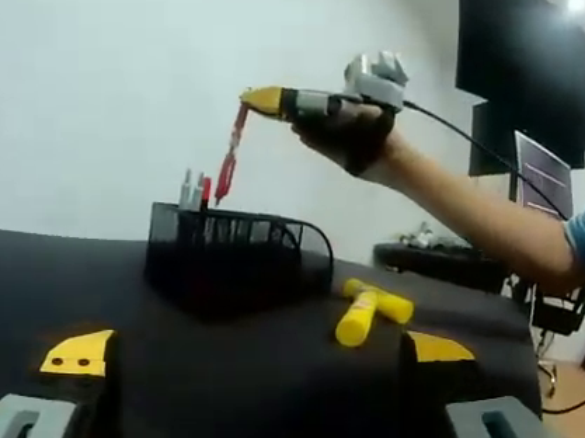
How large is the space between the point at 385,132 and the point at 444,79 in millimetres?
2108

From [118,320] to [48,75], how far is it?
49.2 cm

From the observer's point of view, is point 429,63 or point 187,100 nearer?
point 187,100

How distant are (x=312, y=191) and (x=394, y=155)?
678 millimetres

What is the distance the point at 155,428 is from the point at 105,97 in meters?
0.583

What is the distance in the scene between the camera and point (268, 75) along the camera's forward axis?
77.2 cm

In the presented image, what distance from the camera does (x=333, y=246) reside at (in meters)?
1.129

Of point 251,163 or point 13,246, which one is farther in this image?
point 251,163

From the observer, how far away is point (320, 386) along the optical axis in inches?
7.03

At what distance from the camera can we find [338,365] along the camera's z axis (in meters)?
0.212

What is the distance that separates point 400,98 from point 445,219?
0.146 metres

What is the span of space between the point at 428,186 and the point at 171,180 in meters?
0.525

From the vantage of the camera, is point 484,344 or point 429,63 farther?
point 429,63

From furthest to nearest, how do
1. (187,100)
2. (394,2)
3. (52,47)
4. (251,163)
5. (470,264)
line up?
1. (394,2)
2. (470,264)
3. (251,163)
4. (187,100)
5. (52,47)

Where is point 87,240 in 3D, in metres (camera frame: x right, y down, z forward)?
(-0.387, 0.046, 0.467)

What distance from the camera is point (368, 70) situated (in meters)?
0.299

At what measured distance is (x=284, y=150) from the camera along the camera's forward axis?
0.868 meters

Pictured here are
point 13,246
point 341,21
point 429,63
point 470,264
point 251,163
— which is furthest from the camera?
point 429,63

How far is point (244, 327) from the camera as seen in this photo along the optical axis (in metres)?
0.261

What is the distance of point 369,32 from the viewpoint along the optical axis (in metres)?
1.136

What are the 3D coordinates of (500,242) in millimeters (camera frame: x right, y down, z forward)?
(234, 29, 274)

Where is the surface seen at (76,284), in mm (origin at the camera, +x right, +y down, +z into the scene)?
(-231, 75, 254)

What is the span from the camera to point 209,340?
0.723 ft
